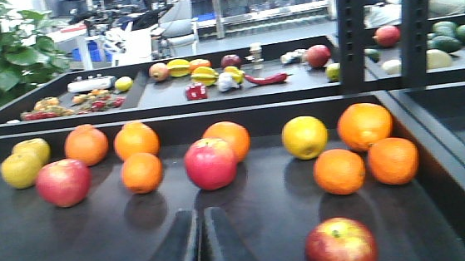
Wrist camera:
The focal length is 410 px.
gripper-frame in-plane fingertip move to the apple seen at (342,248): right: 15.1 cm / down: 19.1 cm
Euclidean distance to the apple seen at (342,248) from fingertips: 35.3 cm
